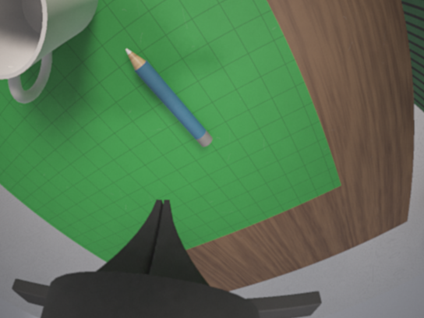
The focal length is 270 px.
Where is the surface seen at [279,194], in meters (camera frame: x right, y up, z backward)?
(0.092, -0.049, -0.359)

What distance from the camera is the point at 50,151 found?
0.29 m

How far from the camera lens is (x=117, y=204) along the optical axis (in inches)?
13.99

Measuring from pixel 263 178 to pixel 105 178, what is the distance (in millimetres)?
202

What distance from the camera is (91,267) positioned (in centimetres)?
205.8

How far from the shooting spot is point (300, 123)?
28.8 cm

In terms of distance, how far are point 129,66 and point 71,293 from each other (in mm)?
220

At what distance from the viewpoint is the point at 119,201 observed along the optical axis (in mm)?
352

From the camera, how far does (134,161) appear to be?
1.017 ft

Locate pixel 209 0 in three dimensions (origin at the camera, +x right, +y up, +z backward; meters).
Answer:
(-0.003, 0.134, -0.203)

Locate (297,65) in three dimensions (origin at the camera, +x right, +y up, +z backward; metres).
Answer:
(0.083, 0.092, -0.244)

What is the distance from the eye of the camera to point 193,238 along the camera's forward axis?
1.362 feet

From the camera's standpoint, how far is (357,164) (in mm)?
335

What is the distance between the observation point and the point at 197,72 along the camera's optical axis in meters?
0.24
